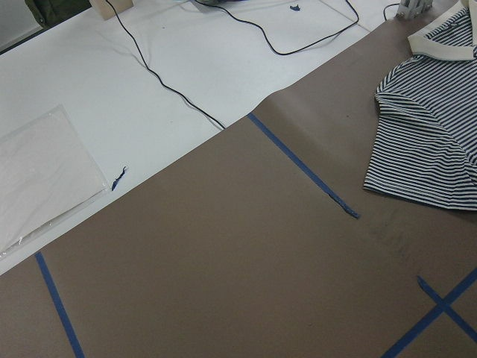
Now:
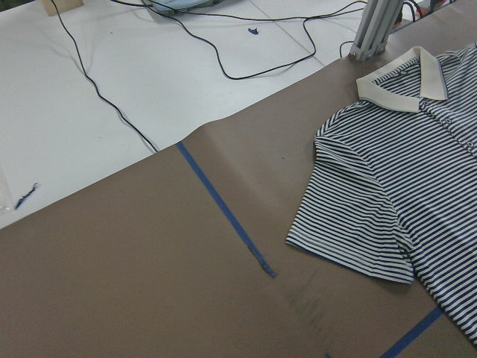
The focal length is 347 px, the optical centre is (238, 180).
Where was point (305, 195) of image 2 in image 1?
[375, 145]
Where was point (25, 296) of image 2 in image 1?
[145, 252]
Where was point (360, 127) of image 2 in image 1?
[418, 79]
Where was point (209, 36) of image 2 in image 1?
[254, 18]
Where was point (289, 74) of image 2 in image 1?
[336, 43]
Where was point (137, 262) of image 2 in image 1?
[234, 216]
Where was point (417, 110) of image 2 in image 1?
[471, 57]
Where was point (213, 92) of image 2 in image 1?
[266, 69]
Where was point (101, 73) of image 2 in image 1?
[161, 65]
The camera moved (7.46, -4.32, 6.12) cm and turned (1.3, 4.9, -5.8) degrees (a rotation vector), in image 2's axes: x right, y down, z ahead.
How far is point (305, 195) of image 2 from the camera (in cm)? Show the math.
Same point in image 1: (375, 145)
Lens distortion: small
With the camera's turn undone = (375, 145) rotated by (-1.3, -4.9, 5.8) degrees = (344, 166)
Parallax in x = 344 - 305 = 39 px
Pixels from centre = 344 - 238 = 106 px
Depth = (focal length * move right - pixels from centre * move ahead) / parallax = (347 * 7.46 - 106 * 6.12) / 39 = (2588.62 - 648.72) / 39 = 1939.9 / 39 = 49.7 cm
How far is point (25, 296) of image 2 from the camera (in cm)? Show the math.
Same point in image 1: (145, 252)
Lens distortion: small
With the camera's turn undone = (145, 252) rotated by (-1.3, -4.9, 5.8) degrees = (104, 251)
Parallax in x = 104 - 25 = 79 px
Pixels from centre = 104 - 238 = -134 px
Depth = (focal length * move right - pixels from centre * move ahead) / parallax = (347 * 7.46 - (-134) * 6.12) / 79 = (2588.62 - (-820.08)) / 79 = 3408.7 / 79 = 43.1 cm
